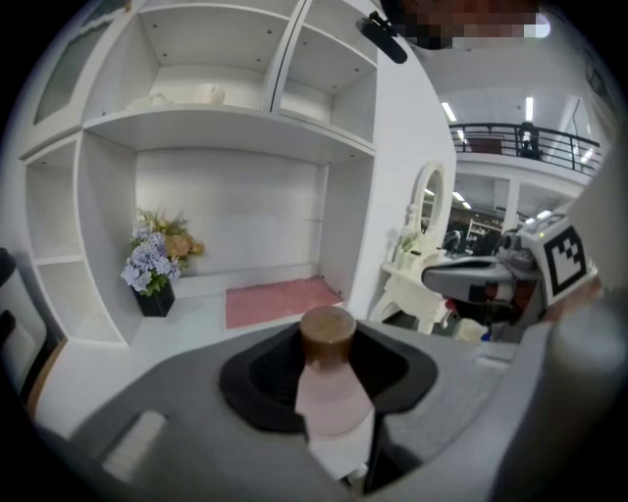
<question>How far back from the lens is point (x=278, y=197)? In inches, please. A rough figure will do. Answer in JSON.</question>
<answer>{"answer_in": 20}</answer>
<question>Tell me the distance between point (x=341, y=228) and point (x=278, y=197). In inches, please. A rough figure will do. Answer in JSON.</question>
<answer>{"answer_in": 10}</answer>
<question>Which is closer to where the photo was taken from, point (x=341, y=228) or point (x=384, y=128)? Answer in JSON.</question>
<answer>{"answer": "point (x=341, y=228)"}</answer>
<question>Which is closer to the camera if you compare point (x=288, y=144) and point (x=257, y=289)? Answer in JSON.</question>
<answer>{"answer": "point (x=288, y=144)"}</answer>
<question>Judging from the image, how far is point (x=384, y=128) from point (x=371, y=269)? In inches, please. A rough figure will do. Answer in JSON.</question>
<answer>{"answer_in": 32}</answer>
